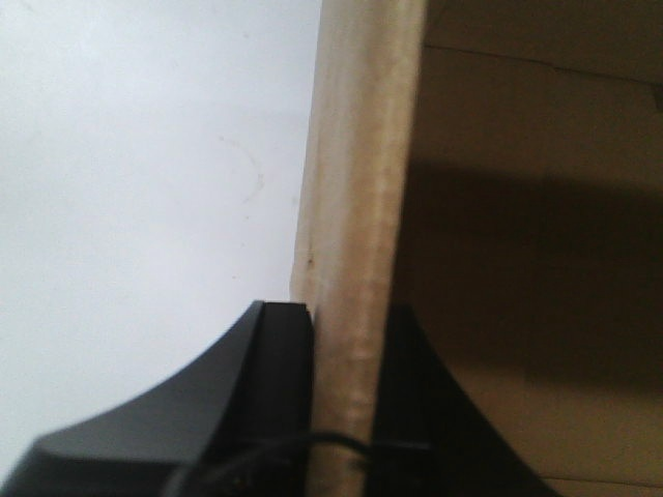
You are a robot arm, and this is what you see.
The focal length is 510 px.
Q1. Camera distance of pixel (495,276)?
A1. About 33.2 centimeters from the camera.

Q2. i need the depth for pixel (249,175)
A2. Depth: 37.8 centimeters.

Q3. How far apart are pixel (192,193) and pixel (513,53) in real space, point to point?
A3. Somewhere around 24.0 centimeters.

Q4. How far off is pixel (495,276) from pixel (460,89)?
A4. Close to 12.6 centimeters.

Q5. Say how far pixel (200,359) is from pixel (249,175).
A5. Somewhere around 29.7 centimeters.

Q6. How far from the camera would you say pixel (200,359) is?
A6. Maybe 8.9 centimeters.

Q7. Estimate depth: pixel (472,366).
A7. Maybe 32.6 centimeters.

